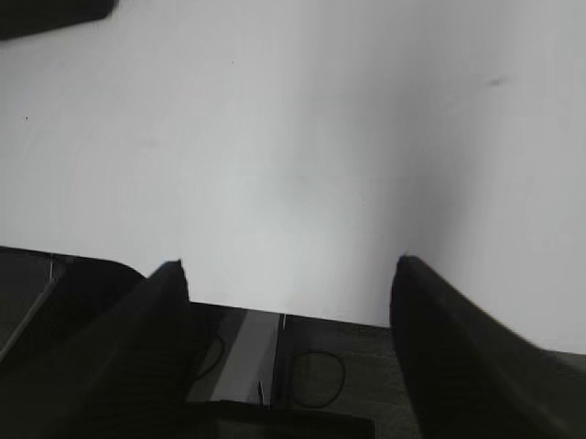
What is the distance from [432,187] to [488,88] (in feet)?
0.254

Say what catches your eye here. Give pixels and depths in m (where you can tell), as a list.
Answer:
- bag [50, 14]: 0.302 m
- cable [343, 373]

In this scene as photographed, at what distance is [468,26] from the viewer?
1.006 feet

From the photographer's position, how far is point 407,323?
0.354ft

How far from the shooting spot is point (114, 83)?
13.19 inches

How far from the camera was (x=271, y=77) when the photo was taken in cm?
32.4

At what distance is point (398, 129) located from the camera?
322 mm

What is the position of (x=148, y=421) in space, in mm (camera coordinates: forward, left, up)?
(92, 30, -44)

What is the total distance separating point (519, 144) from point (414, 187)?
0.251ft

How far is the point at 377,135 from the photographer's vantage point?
1.062 feet

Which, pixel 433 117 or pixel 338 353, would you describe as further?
pixel 338 353

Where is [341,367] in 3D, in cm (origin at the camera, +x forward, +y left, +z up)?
(116.2, -12.1, -42.4)

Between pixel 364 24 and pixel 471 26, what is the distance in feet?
0.234

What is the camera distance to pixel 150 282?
0.338ft

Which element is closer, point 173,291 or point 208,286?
point 173,291

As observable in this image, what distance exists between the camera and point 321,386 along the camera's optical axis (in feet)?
3.858

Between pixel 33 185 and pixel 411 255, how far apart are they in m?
0.296

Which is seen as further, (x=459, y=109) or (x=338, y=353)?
(x=338, y=353)
